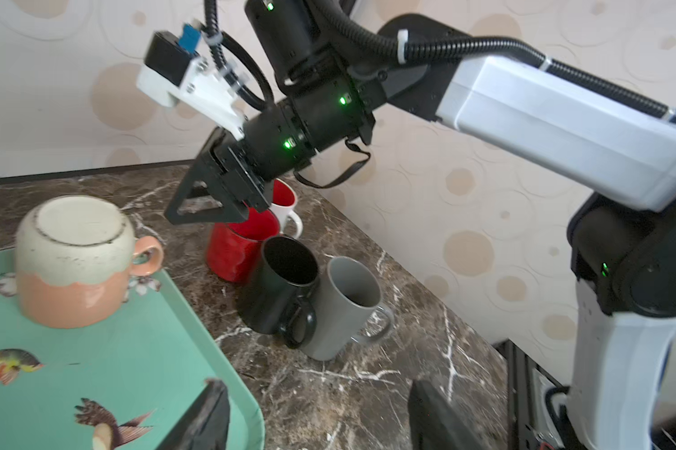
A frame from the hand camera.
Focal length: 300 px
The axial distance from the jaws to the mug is 0.157 metres.
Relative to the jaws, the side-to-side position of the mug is 0.200 metres to the left.
